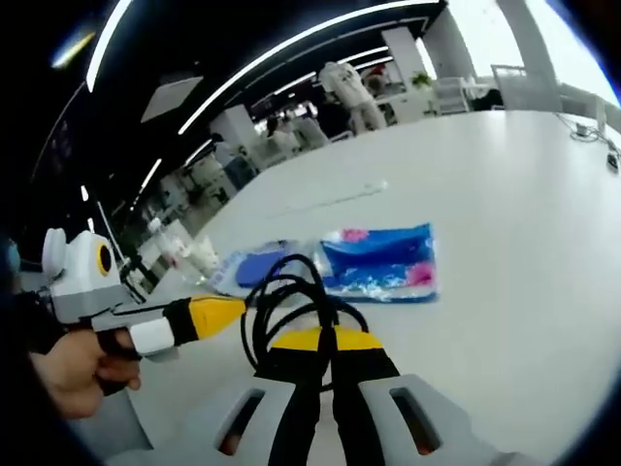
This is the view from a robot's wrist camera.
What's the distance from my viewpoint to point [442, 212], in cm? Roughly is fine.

25 cm, roughly.

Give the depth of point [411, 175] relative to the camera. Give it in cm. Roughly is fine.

36 cm.

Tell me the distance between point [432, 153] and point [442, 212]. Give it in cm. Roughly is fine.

They're about 24 cm apart.

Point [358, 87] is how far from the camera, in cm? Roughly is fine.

Estimated at 196 cm.

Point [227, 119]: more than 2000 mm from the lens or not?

Yes

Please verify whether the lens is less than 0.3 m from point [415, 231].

Yes

